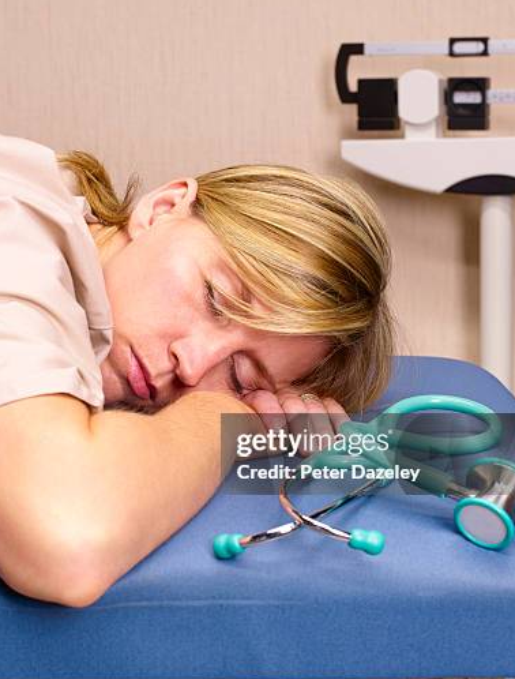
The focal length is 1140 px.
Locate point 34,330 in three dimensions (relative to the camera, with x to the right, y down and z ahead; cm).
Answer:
(-16, -1, 84)

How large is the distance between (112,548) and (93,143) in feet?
4.33

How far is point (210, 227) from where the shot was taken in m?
1.13

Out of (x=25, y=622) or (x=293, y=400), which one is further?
(x=293, y=400)

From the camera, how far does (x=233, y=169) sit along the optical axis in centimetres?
126

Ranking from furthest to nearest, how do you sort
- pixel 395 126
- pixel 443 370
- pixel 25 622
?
pixel 395 126 → pixel 443 370 → pixel 25 622

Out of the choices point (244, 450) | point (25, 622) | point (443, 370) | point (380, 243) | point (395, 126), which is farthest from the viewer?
point (395, 126)

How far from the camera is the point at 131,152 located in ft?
6.42

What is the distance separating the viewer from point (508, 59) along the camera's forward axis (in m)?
1.86

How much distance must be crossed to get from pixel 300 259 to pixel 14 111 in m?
1.04

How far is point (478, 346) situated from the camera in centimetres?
197

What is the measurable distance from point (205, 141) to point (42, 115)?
0.29 meters

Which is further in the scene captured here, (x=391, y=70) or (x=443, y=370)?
(x=391, y=70)

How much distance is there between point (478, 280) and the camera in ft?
6.41

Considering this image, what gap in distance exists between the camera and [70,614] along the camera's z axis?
764 mm

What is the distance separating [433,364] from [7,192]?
70cm

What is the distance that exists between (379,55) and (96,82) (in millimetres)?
498

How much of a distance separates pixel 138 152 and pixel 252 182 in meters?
0.79

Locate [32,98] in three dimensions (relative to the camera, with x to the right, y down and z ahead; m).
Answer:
(-0.39, -0.42, 1.95)

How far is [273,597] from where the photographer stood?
0.77 m

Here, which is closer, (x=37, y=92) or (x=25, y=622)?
(x=25, y=622)

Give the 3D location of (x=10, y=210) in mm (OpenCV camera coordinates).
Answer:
(-205, -107, 939)

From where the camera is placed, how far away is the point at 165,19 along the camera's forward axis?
6.28ft
